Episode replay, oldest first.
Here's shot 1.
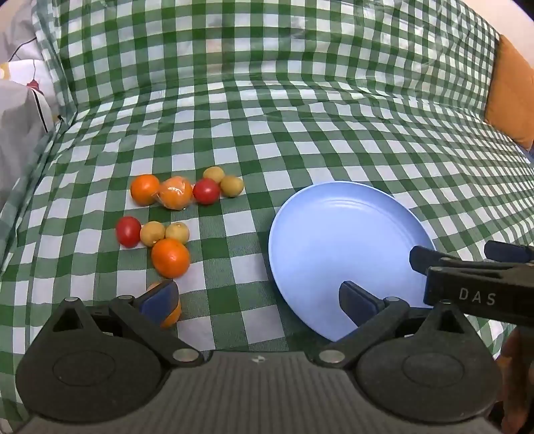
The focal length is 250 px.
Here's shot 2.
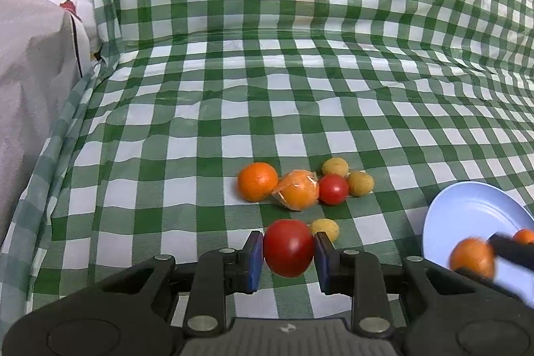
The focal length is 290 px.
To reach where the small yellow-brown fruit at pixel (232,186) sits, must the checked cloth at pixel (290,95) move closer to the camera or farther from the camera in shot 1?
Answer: Closer.
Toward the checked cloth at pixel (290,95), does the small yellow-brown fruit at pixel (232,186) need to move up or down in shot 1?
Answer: Up.
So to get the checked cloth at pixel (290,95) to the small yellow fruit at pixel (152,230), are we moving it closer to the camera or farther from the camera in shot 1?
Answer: Closer.
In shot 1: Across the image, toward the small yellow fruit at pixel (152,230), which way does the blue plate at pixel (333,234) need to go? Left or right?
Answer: Left.
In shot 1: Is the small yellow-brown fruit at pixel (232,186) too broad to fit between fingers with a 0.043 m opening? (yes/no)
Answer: No.
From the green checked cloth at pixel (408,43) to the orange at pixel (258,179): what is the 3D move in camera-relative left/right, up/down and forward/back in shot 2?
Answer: 0.275 m left / 0.271 m down / 0.276 m back.
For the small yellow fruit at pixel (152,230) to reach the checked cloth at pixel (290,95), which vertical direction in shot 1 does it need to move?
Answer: Up.
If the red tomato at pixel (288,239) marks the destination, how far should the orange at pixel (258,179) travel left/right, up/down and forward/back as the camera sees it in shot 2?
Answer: 0.028 m right / 0.025 m down / 0.120 m back.
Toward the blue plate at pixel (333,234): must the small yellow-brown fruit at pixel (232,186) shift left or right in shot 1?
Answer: Right.
